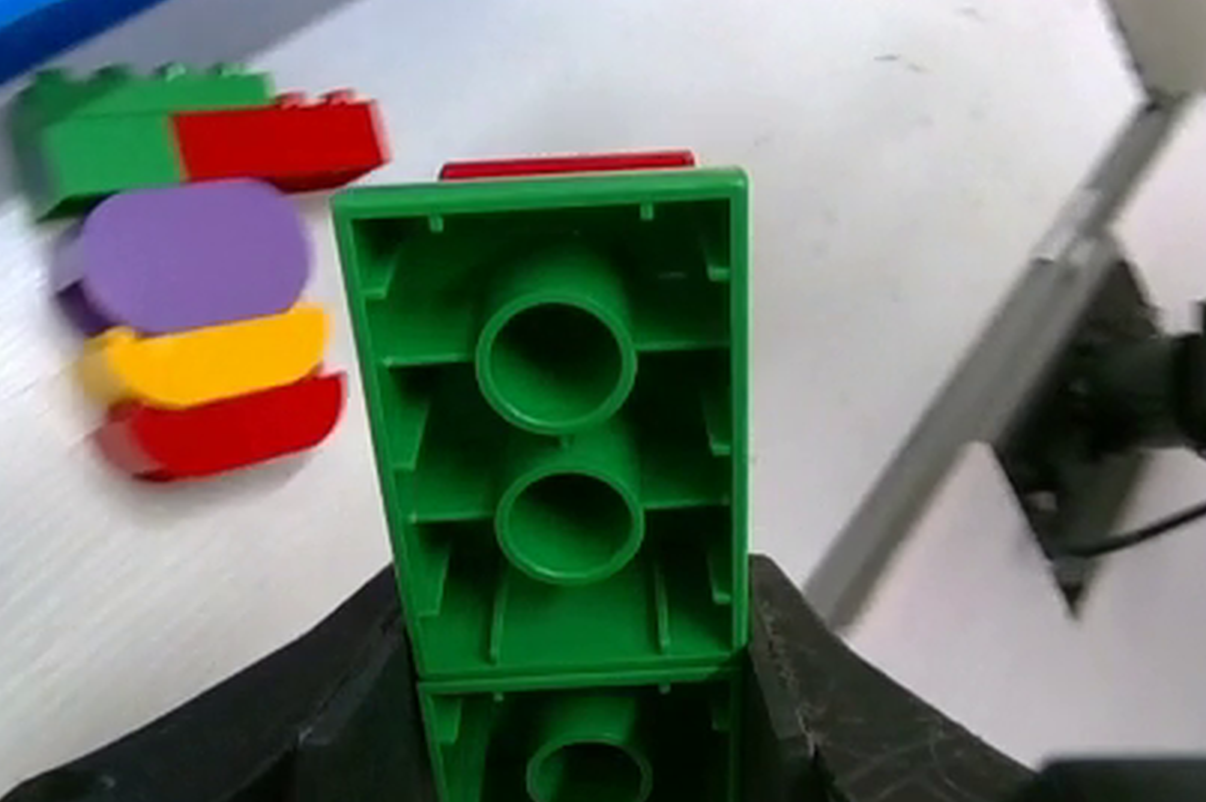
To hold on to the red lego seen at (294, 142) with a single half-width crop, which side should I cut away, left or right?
Right
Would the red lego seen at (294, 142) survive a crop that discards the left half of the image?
No
